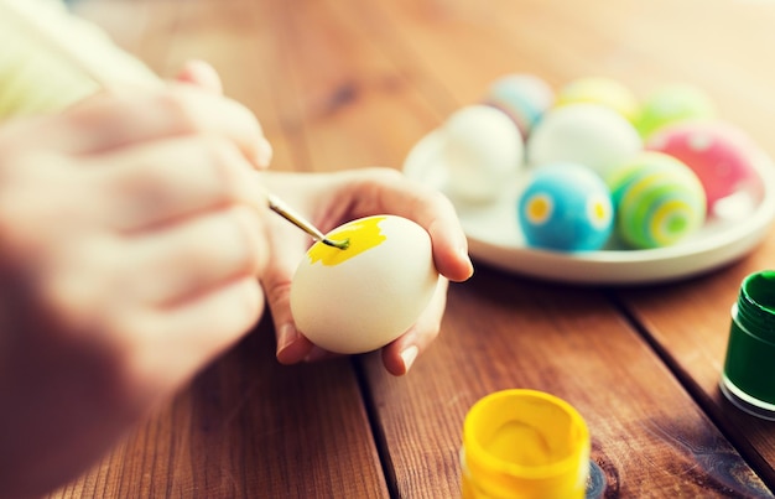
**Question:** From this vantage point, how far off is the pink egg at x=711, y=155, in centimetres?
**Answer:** 58.2 cm.

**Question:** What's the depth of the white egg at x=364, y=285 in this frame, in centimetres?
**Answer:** 44.3 cm.

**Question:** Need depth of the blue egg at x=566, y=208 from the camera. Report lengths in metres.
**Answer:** 0.539 m.

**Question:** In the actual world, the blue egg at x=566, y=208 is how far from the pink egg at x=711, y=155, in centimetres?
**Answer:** 9.1 cm.

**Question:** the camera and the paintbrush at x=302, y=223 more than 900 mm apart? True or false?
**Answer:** False.

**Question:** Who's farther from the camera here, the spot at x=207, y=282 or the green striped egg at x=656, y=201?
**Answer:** The green striped egg at x=656, y=201.

